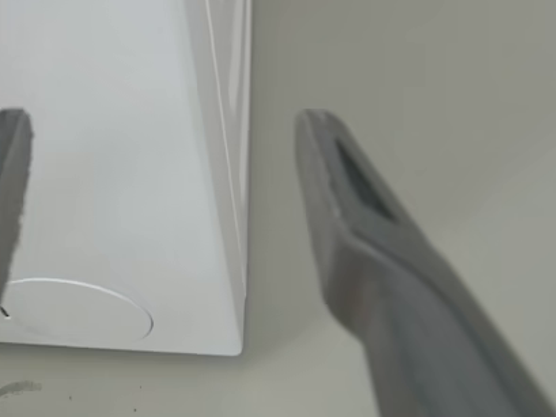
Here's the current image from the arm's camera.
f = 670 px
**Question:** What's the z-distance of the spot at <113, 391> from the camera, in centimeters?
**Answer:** Maybe 52.4 cm.

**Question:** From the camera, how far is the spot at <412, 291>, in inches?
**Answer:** It's roughly 3.4 in from the lens.

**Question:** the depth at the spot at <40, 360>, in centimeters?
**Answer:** Roughly 53.5 cm from the viewpoint.

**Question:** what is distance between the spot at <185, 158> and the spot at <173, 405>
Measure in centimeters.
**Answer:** About 26.6 cm apart.

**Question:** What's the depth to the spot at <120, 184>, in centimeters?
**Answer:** 33.2 cm or so.

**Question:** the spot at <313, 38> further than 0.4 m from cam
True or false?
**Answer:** True

